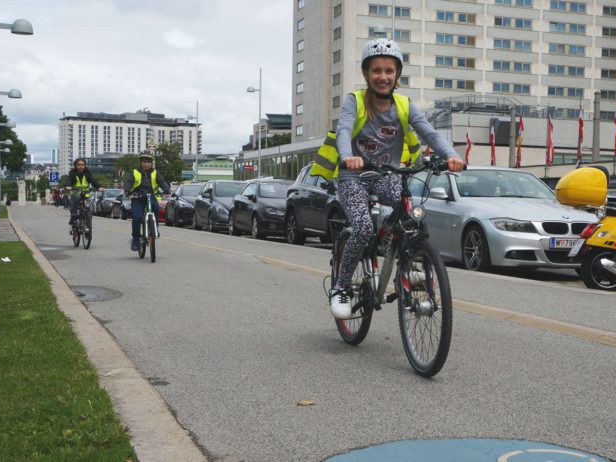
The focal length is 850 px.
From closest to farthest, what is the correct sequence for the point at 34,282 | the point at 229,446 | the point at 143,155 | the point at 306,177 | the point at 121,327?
1. the point at 229,446
2. the point at 121,327
3. the point at 34,282
4. the point at 143,155
5. the point at 306,177

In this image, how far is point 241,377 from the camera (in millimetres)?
4939

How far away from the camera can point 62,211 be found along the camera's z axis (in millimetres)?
57575

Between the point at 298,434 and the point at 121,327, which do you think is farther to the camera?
the point at 121,327

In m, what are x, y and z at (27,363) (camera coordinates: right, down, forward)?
(-1.62, 0.76, 4.91)

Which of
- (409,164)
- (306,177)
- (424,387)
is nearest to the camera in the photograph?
(424,387)

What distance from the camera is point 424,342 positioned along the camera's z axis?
4.80 metres

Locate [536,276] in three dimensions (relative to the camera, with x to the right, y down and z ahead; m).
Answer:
(3.23, 0.64, 11.95)

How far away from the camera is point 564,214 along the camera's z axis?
37.3 ft

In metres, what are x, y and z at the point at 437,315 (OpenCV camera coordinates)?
(0.70, 0.46, 4.59)

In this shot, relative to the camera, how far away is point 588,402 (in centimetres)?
426

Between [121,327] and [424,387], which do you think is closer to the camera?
[424,387]

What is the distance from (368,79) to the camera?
527 centimetres

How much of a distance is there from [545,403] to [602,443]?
0.67m

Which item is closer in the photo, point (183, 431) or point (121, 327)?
point (183, 431)

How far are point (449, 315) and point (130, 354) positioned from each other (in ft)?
7.58

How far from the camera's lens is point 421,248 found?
4774 millimetres

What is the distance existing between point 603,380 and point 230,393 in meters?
2.08

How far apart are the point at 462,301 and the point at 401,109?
3.22 m

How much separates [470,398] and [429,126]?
5.91 feet

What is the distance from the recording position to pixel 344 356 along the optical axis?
18.1 ft

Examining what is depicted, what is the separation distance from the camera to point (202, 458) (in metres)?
3.40

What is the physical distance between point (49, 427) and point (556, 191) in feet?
25.8
